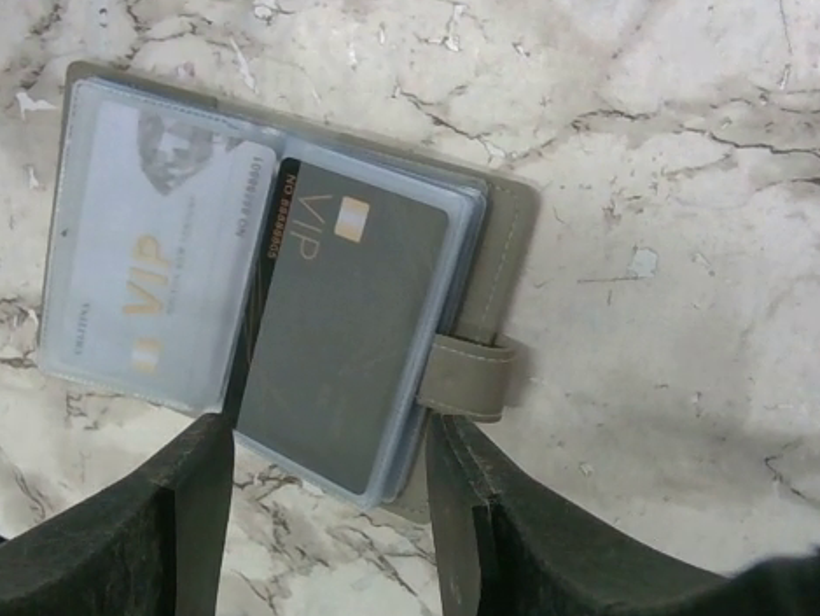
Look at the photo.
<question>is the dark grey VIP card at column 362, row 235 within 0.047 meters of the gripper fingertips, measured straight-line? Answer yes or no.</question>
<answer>No</answer>
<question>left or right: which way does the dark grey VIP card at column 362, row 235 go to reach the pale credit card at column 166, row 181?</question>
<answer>left</answer>
